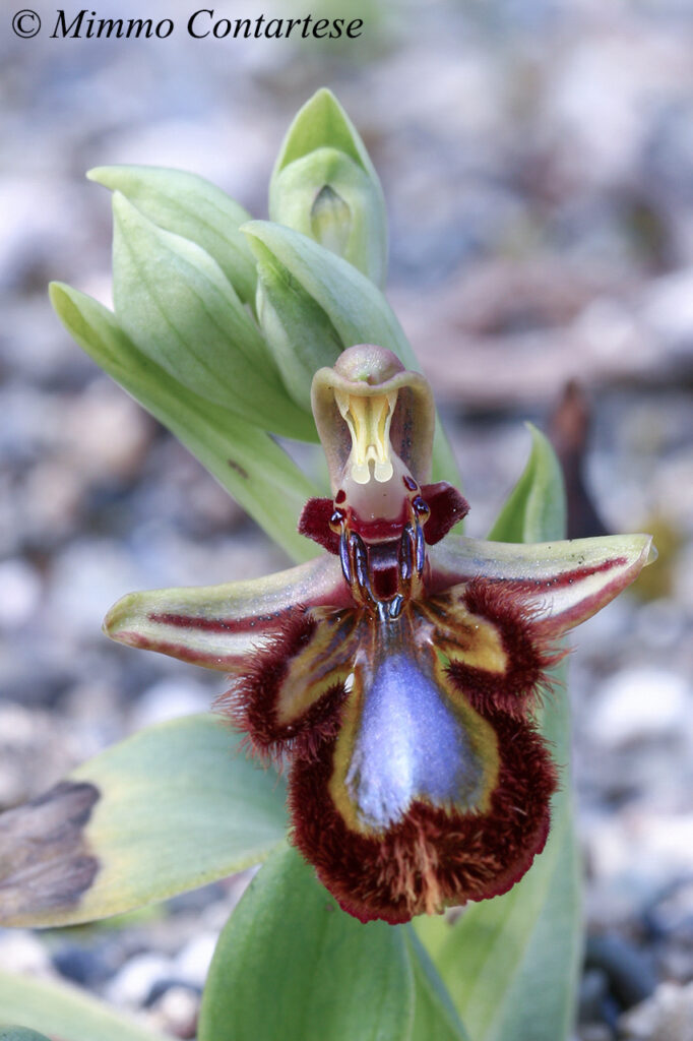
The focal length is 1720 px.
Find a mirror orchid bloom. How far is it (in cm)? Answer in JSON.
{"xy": [396, 661], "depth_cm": 6.9}
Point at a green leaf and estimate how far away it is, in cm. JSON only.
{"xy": [198, 424], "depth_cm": 8.2}
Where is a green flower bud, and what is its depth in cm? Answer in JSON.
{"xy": [325, 312], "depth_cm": 7.5}
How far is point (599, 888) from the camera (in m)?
0.104
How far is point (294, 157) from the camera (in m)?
0.083
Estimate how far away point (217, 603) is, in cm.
7.1
